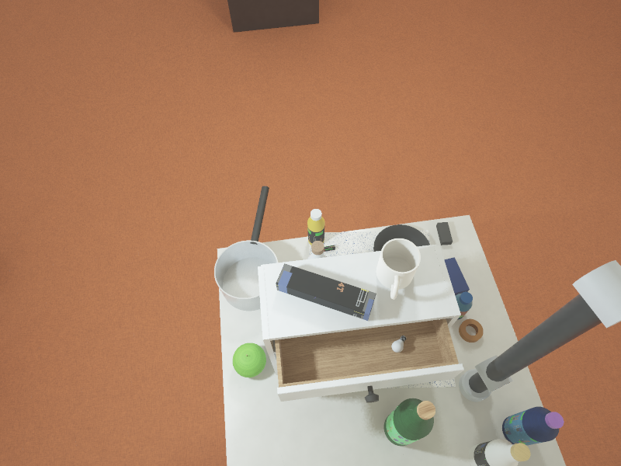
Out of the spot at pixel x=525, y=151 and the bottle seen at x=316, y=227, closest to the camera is the bottle seen at x=316, y=227.
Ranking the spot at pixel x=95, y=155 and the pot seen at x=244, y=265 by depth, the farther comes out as the spot at pixel x=95, y=155.
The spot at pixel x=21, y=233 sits 2.2 m from the camera.
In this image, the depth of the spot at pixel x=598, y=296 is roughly 0.5 m.
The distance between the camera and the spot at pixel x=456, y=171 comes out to 2.3 m.
